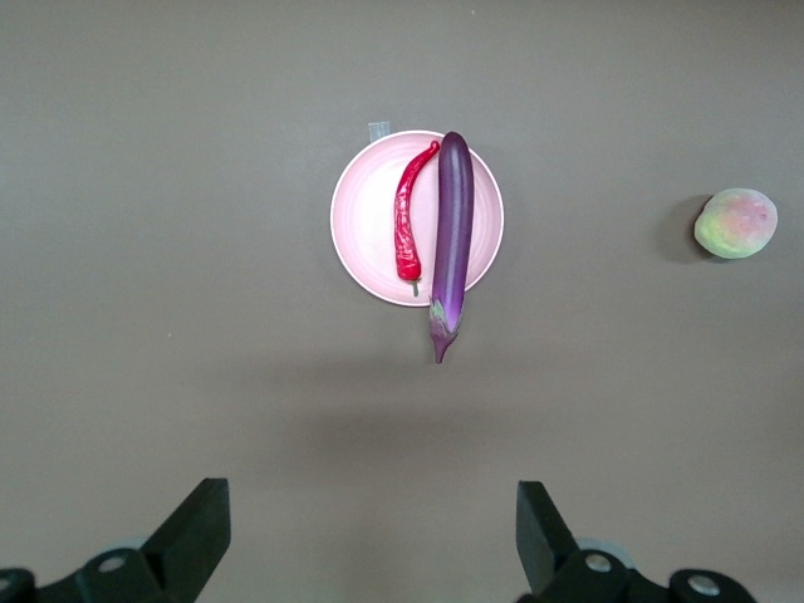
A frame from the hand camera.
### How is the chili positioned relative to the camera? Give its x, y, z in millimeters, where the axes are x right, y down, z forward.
(3, -89, 551)

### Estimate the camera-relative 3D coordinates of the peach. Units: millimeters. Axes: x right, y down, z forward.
(361, -89, 526)

